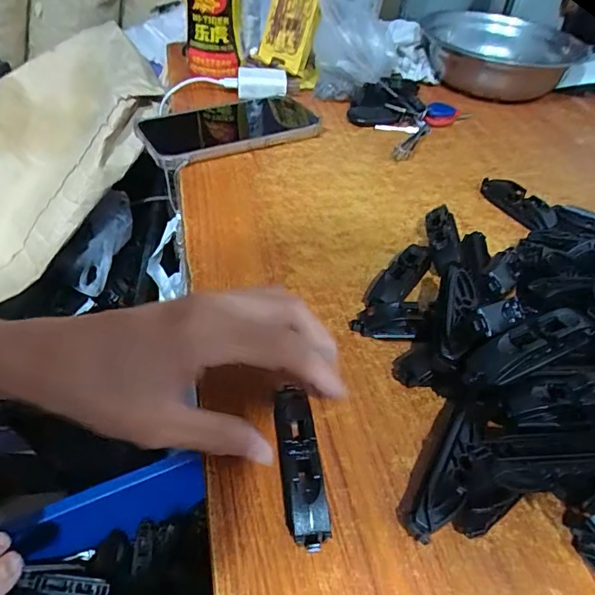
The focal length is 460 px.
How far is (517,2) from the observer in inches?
49.26

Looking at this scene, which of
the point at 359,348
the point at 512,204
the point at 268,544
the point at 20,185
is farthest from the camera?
the point at 20,185

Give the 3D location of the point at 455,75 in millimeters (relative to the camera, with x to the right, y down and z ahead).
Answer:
(187, -262, 548)

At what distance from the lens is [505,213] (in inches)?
15.48

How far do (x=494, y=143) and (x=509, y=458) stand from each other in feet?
1.257

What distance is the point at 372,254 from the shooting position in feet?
1.120

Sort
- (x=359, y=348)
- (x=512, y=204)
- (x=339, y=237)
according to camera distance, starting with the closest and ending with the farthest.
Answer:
(x=359, y=348) → (x=339, y=237) → (x=512, y=204)

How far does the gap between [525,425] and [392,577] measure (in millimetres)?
91

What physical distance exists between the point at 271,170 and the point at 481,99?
309 millimetres

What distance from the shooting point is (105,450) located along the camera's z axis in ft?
2.200

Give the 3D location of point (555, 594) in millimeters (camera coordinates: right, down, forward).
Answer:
(108, 124, 188)

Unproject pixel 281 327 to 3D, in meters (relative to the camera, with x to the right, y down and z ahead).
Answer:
(-0.007, 0.013, 0.201)

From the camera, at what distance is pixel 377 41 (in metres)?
0.491

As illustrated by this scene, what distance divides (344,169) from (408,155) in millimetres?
68

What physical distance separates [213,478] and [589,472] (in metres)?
0.165

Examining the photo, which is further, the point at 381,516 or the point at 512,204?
the point at 512,204

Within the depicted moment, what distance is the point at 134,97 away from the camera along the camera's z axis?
2.119 feet

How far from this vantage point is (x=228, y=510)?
0.675 feet

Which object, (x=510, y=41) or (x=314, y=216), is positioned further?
(x=510, y=41)

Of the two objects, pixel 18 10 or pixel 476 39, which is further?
pixel 18 10

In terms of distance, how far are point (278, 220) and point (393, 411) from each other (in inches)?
7.11

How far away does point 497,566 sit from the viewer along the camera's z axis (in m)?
0.195

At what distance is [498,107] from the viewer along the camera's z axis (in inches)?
21.68
